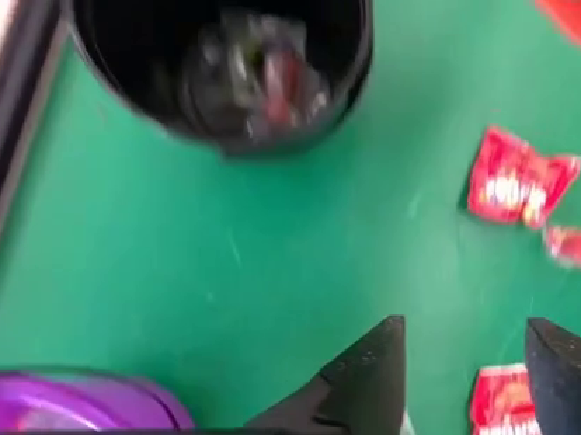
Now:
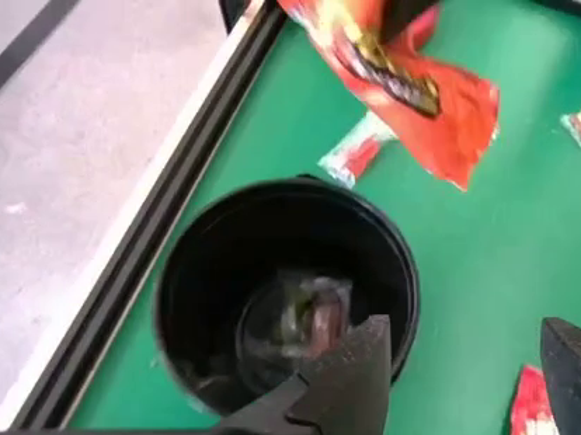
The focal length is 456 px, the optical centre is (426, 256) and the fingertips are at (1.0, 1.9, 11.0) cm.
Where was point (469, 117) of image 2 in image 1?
out of view
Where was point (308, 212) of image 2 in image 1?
out of view
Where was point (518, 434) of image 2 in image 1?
[477, 191]
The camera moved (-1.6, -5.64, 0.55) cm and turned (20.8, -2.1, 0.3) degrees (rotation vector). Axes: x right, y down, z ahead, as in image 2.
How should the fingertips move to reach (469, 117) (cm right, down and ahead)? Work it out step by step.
Match in image 1: out of view, so can't triangulate
Estimated depth ≈ 13.3 cm
Right of the camera = (x - centre x) · depth / focal length = (469 - 426) · 13.3 / 456 = 1.3 cm
Down from the camera = (y - centre y) · depth / focal length = (117 - 256) · 13.3 / 456 = -4.1 cm
Offset = (right, down, depth) - fingertips = (1.3, -4.1, 13.3) - (1.0, 1.9, 11.0) = (0.3, -6.0, 2.3) cm
Between the fingers? no
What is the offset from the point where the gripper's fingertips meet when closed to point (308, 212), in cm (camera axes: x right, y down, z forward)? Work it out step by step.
Match in image 1: out of view, so can't triangulate
Estimated depth ≈ 30.2 cm
Right of the camera = (x - centre x) · depth / focal length = (308 - 426) · 30.2 / 456 = -7.8 cm
Down from the camera = (y - centre y) · depth / focal length = (212 - 256) · 30.2 / 456 = -2.9 cm
Offset = (right, down, depth) - fingertips = (-7.8, -2.9, 30.2) - (1.0, 1.9, 11.0) = (-8.8, -4.8, 19.2) cm
Between the fingers? no
